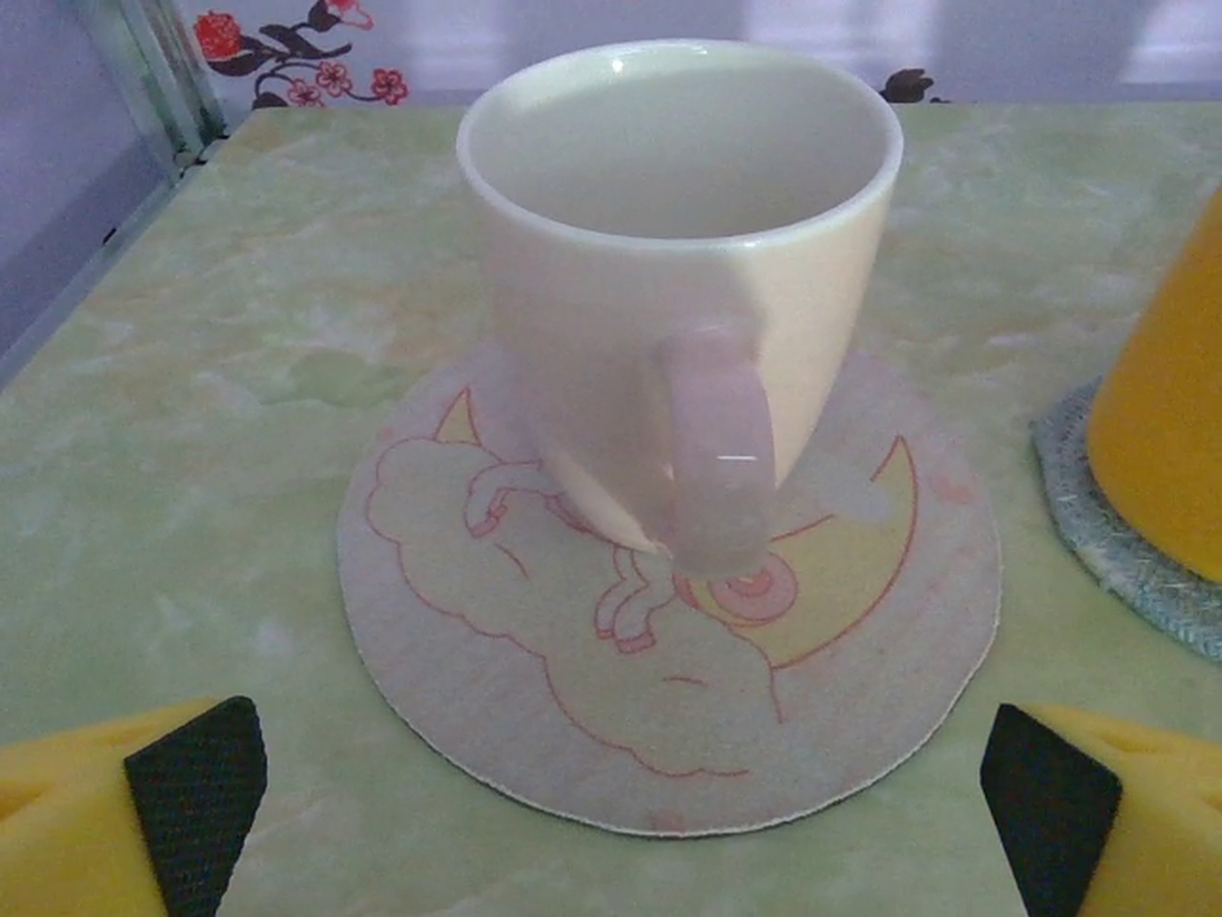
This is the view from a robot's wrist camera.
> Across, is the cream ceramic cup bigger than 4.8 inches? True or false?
false
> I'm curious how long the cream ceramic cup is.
4.3 inches
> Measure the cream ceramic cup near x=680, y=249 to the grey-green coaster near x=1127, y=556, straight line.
6.0 inches
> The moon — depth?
7.5 inches
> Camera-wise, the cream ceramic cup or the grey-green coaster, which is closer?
the cream ceramic cup
